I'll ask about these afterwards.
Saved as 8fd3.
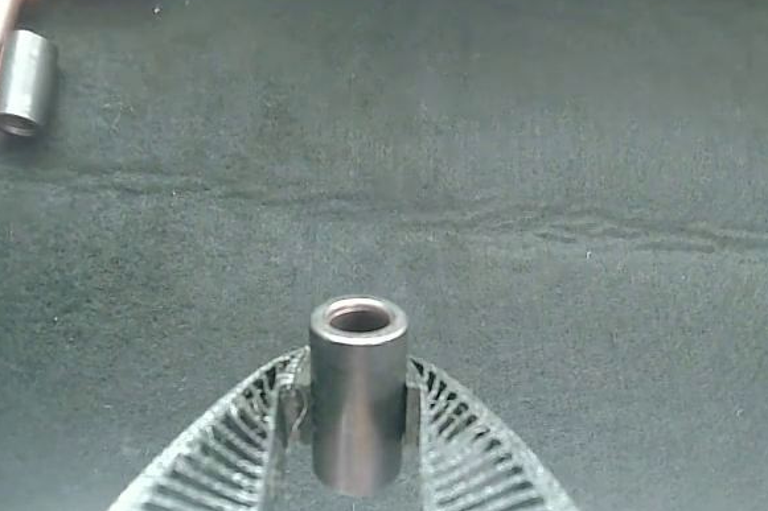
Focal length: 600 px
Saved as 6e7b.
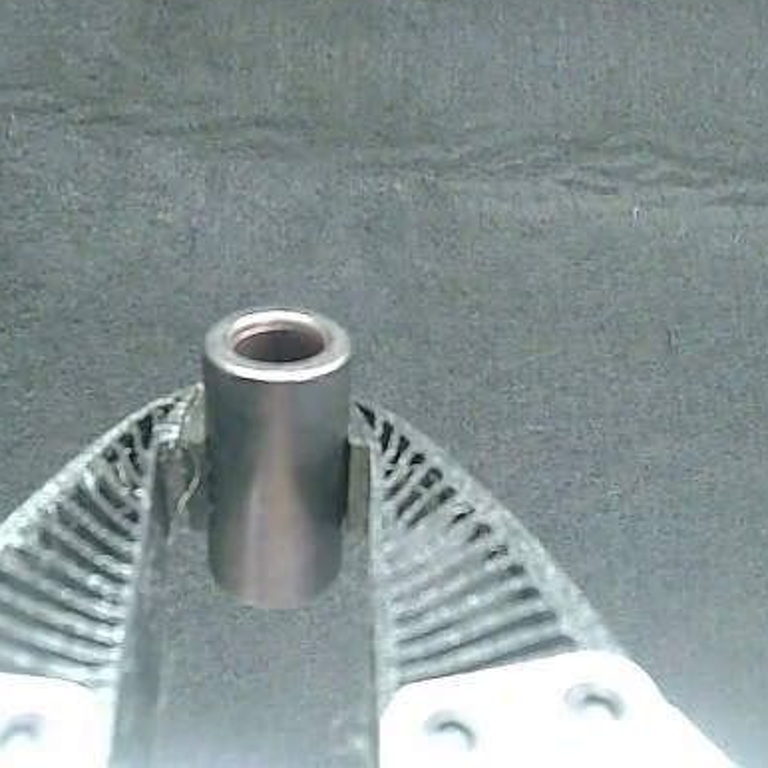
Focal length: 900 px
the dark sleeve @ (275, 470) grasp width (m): 0.019
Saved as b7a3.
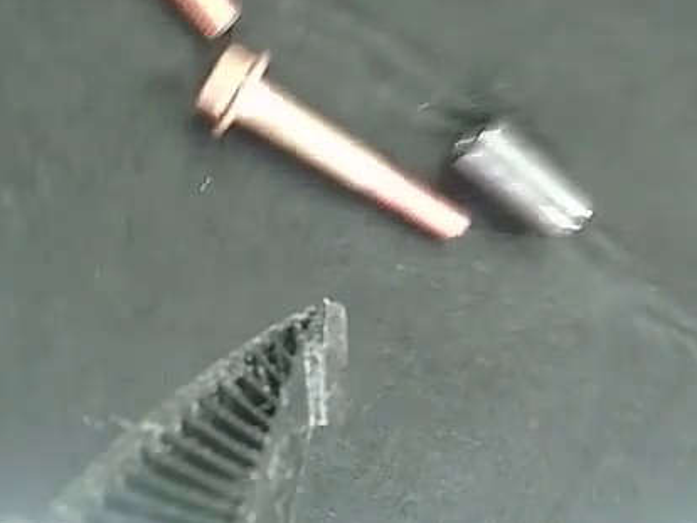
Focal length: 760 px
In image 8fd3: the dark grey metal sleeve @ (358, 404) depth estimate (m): 0.116
